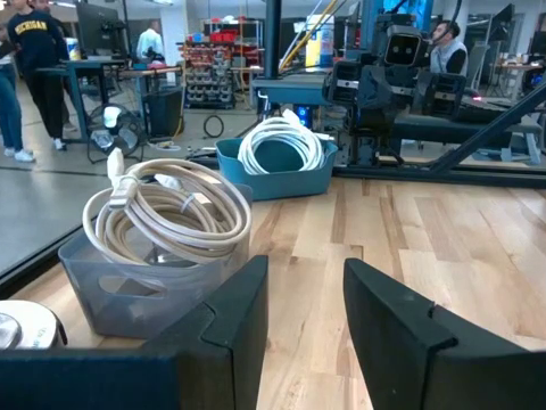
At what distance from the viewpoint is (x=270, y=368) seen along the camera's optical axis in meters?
0.296

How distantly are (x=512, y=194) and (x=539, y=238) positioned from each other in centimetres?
15.8

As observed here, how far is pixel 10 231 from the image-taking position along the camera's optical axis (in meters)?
2.056

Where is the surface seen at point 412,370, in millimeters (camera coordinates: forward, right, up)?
(64, 24, -29)

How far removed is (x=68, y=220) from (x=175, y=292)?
2.160 meters

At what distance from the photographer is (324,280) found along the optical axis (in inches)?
15.99

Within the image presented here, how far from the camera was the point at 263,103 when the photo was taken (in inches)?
45.73

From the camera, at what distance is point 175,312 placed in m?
0.320

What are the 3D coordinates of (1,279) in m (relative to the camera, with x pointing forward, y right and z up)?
(0.402, -0.300, -0.082)

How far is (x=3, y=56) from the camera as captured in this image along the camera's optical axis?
2.897 meters

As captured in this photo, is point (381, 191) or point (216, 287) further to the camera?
point (381, 191)

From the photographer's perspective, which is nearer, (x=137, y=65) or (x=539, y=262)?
(x=539, y=262)

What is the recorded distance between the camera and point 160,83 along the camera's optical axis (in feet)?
12.361

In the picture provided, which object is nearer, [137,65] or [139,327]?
[139,327]

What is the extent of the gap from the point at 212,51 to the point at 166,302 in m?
4.406

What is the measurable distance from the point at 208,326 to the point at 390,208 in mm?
549

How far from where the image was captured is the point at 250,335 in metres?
0.076
